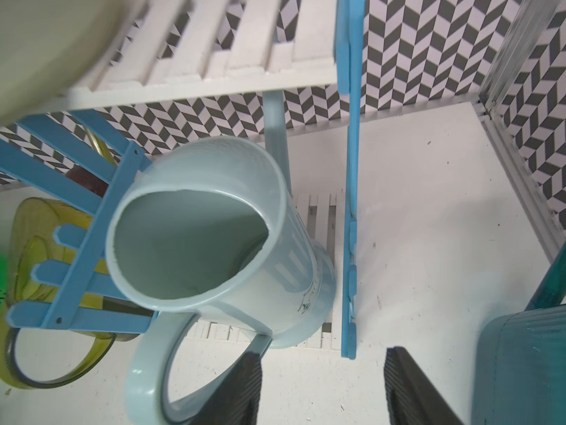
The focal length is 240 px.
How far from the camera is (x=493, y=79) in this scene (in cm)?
39.9

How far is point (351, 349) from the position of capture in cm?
28.2

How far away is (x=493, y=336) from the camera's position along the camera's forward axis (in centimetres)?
24.8

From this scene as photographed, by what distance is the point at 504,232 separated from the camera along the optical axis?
31.8 centimetres

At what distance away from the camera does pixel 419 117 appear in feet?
1.429

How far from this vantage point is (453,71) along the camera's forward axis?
387mm

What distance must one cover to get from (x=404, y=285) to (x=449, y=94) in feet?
1.122

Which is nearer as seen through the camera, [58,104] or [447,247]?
[58,104]

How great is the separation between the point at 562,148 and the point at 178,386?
2.076 feet

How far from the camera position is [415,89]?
41.3 centimetres

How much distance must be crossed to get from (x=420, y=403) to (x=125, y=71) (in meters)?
0.167

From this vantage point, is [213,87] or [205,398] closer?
[205,398]

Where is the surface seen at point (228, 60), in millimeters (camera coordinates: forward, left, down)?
(111, 24, -65)

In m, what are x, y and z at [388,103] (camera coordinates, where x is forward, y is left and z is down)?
(0.432, -0.195, -0.186)

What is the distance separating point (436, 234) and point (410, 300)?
0.101 metres

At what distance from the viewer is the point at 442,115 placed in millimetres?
427

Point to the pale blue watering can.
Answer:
(206,235)
